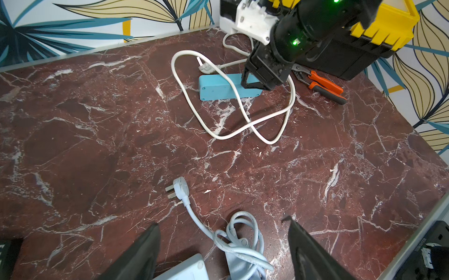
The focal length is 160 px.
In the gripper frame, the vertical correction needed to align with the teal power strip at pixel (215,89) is 20 mm up.
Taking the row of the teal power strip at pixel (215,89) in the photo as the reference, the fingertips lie below it.
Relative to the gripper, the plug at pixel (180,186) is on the left.
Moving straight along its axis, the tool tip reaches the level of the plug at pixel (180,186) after 156 mm.
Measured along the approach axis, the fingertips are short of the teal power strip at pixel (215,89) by 309 mm.
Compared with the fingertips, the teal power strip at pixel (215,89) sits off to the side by 18 mm to the left.
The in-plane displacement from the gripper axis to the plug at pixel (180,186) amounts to 79 mm to the left and 111 mm down.
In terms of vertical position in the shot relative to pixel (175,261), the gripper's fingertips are further up.
